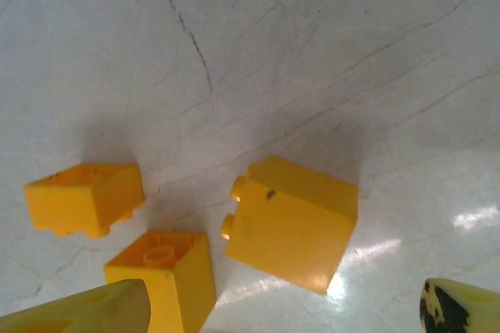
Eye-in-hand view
[request] Is the yellow lego at (289, 229)'s width under 2.4 cm? True or false?
[reply] false
[request] Estimate the distance that separates the yellow lego at (289, 229) and the yellow-orange square plastic brick at (171, 261). I need it in cm.
[reply] 5.6
[request] Which of the two, the yellow-orange square plastic brick at (171, 261) or the yellow lego at (289, 229), is further from the camera?
[reply] yellow-orange square plastic brick
